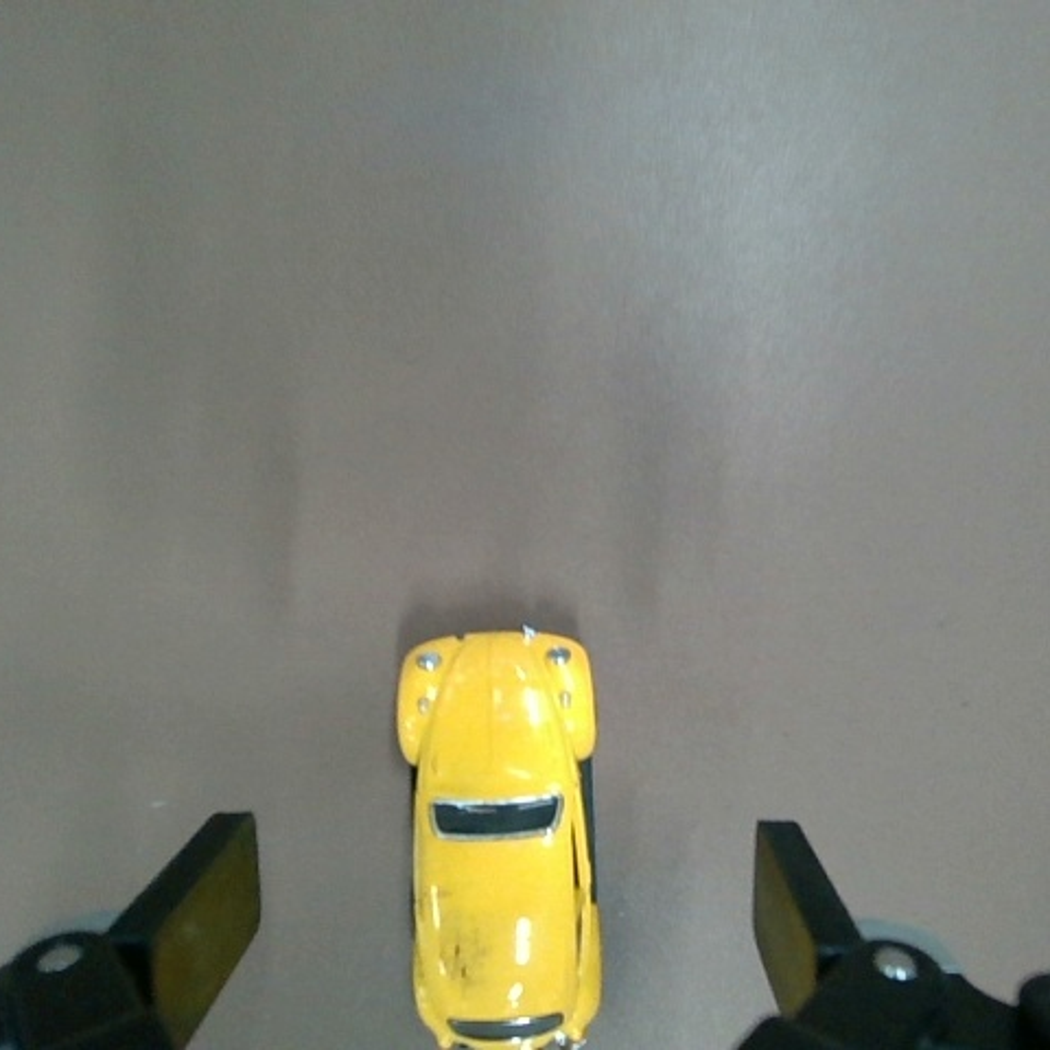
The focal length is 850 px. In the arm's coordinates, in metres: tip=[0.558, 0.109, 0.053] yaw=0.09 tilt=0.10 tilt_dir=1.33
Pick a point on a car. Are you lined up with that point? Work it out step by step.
Car: pixel (499, 867)
Going straight down, the gripper lands at: (516, 798)
Error right in the picture ≈ -0.004 m
Error up in the picture ≈ -0.015 m
Picture right, in the arm's axes = (cos(yaw), sin(yaw)) = (cos(0.09), sin(0.09)) = (0.996, 0.090)
Picture up, in the arm's axes = (-sin(yaw), cos(yaw)) = (-0.090, 0.996)
Move = error right * picture right + error up * picture up = -0.004 * (0.996, 0.090) + (-0.015) * (-0.090, 0.996) = (-0.003, -0.015) m
Goal = tip + move = (0.558, 0.109) + (-0.003, -0.015) = (0.555, 0.094) m
Length of the move = sqrt((-0.003)^2 + (-0.015)^2) = 0.015 m
Lined up (within 0.02 m)? 0.015 < 0.02, so yes
